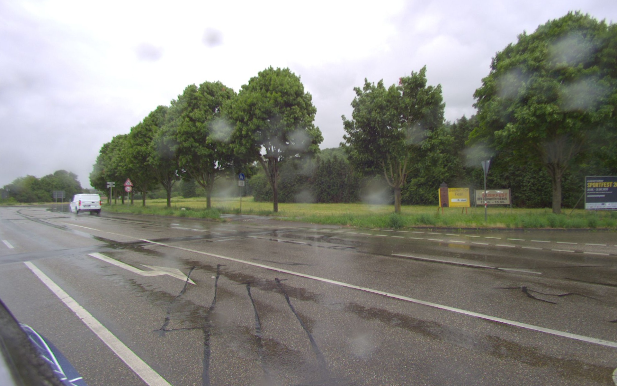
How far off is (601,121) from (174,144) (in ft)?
95.5

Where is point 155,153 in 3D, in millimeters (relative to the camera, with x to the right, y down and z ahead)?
(-16007, -4045, 34484)

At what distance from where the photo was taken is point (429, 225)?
15017mm

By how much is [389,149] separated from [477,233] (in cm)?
760

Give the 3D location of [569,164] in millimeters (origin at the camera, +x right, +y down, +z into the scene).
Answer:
(16202, -1605, 19571)

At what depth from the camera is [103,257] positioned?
309 inches

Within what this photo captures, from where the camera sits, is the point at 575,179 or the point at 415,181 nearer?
the point at 575,179

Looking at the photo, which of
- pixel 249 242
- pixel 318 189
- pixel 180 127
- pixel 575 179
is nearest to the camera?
pixel 249 242

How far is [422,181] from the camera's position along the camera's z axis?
141ft

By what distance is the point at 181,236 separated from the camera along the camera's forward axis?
12.0 metres

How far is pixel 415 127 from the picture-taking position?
793 inches

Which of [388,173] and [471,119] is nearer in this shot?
[388,173]

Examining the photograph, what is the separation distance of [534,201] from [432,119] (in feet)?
80.1

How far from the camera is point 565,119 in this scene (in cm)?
1647

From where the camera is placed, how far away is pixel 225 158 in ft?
93.7

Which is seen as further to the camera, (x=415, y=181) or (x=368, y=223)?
(x=415, y=181)

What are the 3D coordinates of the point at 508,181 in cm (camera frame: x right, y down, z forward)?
(2433, -123, 3814)

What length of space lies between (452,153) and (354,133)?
2912cm

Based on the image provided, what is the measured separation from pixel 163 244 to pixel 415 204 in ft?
130

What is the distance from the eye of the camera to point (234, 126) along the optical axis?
23519mm

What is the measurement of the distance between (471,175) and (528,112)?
26.7m

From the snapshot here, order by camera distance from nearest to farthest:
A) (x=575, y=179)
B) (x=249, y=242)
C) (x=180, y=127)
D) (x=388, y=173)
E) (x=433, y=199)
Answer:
(x=249, y=242) → (x=388, y=173) → (x=180, y=127) → (x=575, y=179) → (x=433, y=199)

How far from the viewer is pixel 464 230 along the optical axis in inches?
560
